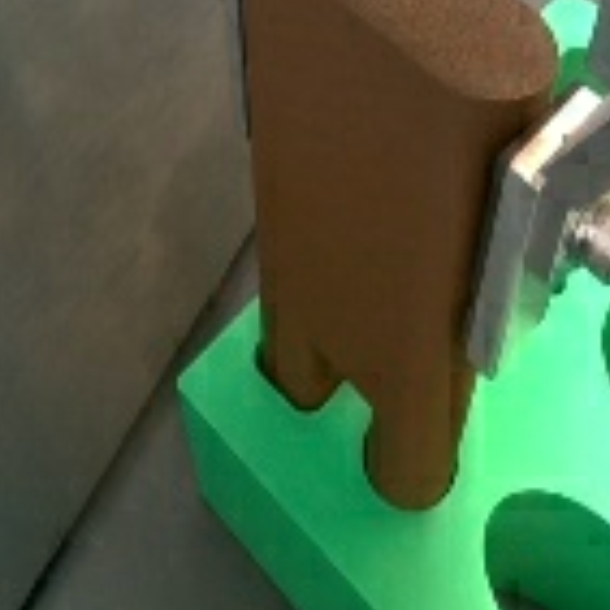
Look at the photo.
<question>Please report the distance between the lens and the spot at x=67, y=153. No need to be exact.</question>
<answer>24 cm</answer>
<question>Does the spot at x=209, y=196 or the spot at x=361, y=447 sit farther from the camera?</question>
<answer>the spot at x=209, y=196</answer>
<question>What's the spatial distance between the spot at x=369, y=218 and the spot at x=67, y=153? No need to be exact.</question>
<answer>15 cm</answer>
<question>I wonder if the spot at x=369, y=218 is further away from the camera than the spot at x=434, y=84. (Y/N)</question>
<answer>Y</answer>
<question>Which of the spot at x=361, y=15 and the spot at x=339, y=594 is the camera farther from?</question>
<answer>the spot at x=339, y=594</answer>
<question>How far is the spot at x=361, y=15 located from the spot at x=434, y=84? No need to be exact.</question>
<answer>2 cm</answer>
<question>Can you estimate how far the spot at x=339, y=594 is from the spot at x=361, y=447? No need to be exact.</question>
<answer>3 cm</answer>
